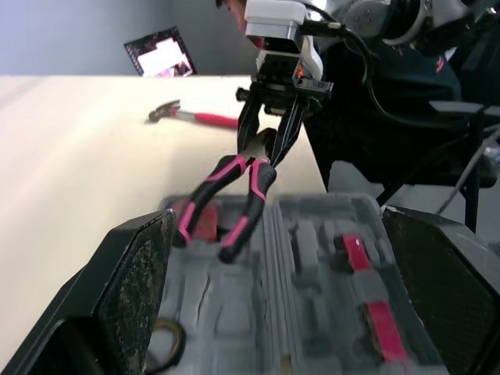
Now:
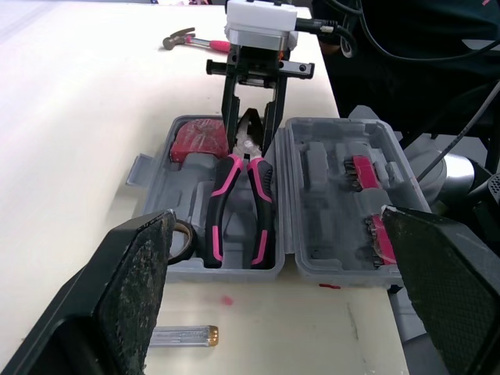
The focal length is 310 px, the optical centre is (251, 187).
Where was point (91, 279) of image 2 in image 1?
on the gripper
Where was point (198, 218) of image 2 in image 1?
[187, 314]
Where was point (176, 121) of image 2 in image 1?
[163, 201]
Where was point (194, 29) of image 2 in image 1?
[179, 101]
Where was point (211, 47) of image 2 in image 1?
[196, 119]
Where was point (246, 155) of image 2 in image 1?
moved
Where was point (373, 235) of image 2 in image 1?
[370, 326]
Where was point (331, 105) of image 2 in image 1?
[317, 180]
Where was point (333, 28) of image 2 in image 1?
moved
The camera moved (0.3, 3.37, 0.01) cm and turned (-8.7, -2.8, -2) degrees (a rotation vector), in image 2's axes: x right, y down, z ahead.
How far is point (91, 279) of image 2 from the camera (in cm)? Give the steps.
Same point in image 1: it moves with the camera, so can't triangulate
Depth ~ 6.0 cm
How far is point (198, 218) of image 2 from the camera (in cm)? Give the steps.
Same point in image 1: (187, 314)
Lens distortion: small
With the camera's turn undone = (187, 314) rotated by (8.7, 2.8, 2) degrees = (202, 259)
Disparity in y = 259 - 218 = 41 px
Pixels from centre = 259 - 187 = 72 px
Depth = (focal length * move down - pixels from centre * move ahead) / disparity = (310 * 3.37 - 72 * 0.01) / 41 = (1044.7 - 0.72) / 41 = 1043.98 / 41 = 25.5 cm
